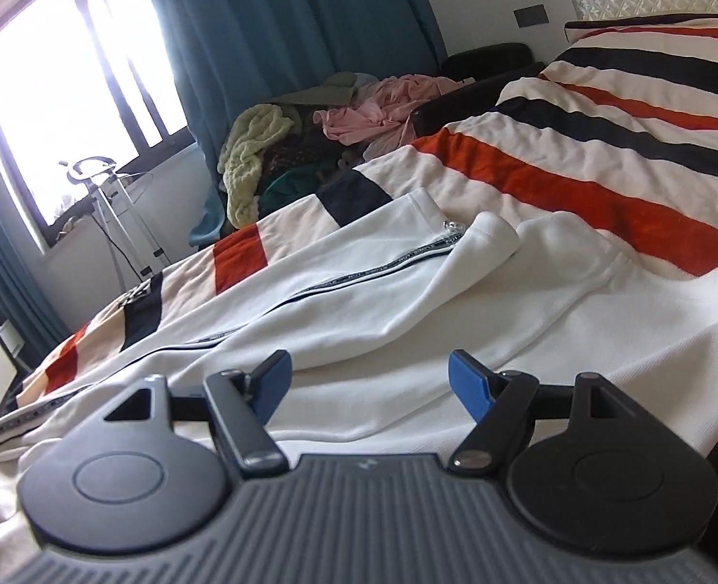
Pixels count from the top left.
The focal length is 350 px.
Depth estimate for the spot at (585, 356), please. I need it in metres. Roughly is fine.
About 0.2 metres

Depth to the spot at (344, 51), please. I need it in metres. Roughly is fine.
About 1.5 metres

Please identify which of the spot at (597, 172) and the spot at (332, 52) is nearest the camera.
The spot at (597, 172)

Can you tell how far the spot at (133, 75) is from the camera? I need it in metres. Roughly is fine.
About 1.3 metres

Can you measure the spot at (332, 52) to the spot at (184, 174)? I need it in metres. Roughly is fine.
About 0.9 metres

Camera distance of the spot at (184, 174)? I need it in metres. Roughly is fine.
About 1.5 metres

